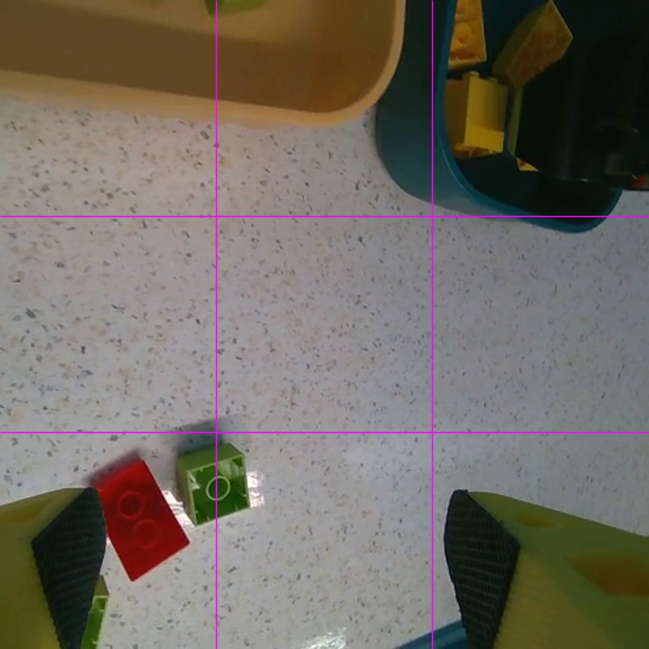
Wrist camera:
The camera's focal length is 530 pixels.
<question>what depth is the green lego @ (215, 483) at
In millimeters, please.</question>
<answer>~272 millimetres</answer>
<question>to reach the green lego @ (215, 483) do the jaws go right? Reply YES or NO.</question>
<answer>NO</answer>
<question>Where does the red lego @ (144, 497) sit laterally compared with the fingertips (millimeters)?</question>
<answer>left by 64 millimetres</answer>
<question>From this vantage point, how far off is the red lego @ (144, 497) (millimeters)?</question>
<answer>~257 millimetres</answer>
